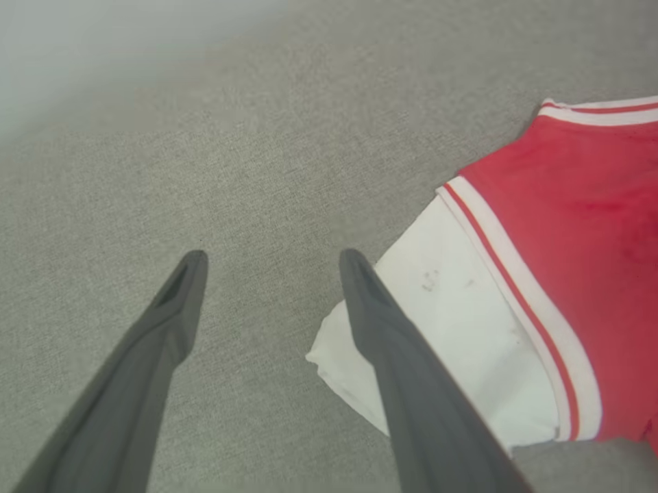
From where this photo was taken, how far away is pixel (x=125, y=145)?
24.0 cm
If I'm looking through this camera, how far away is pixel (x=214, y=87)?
25.4 cm
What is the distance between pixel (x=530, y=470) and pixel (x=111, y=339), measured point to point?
24.7 cm
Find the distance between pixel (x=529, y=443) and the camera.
17.7 cm
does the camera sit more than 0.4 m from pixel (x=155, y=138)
no
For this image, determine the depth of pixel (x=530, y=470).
18.4 cm
